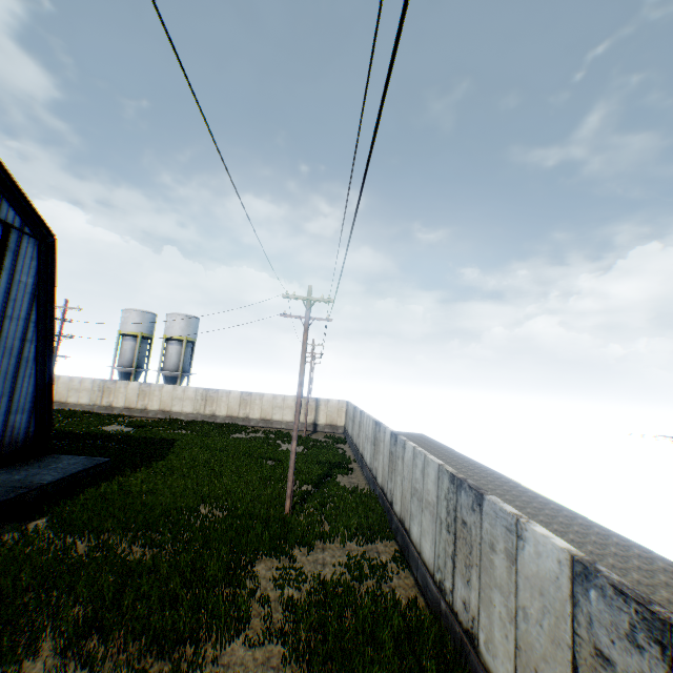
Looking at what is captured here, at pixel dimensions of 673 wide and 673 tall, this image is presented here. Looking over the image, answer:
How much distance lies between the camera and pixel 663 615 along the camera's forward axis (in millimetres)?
3334

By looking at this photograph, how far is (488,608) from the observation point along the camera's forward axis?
6.28 metres

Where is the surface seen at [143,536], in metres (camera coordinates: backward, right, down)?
(-11.40, -6.54, 6.79)

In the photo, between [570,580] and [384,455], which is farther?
[384,455]

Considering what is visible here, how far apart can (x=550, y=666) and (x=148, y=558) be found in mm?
9864

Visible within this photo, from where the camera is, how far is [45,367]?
56.4 feet

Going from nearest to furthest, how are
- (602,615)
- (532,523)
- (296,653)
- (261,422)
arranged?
(602,615) → (532,523) → (296,653) → (261,422)

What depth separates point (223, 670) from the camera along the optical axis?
6.62m

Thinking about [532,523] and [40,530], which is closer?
[532,523]

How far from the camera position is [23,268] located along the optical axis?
15469 millimetres

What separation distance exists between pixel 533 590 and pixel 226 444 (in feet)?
79.5

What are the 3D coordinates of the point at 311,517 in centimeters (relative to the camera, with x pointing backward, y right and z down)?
(-1384, -102, 746)

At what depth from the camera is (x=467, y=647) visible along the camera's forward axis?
6.82 meters

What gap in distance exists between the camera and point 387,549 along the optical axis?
39.8 feet

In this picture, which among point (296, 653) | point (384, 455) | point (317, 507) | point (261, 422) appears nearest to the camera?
point (296, 653)

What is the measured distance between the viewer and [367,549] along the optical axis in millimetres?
12000

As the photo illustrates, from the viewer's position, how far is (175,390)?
3719cm

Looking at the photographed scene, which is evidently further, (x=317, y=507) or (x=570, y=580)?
(x=317, y=507)

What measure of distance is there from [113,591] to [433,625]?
7.59 m

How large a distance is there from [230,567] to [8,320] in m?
14.6

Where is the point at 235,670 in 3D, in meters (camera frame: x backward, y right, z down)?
(-6.64, -2.00, 6.59)

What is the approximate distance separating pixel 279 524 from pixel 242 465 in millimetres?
8854

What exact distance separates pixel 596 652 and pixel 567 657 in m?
0.62
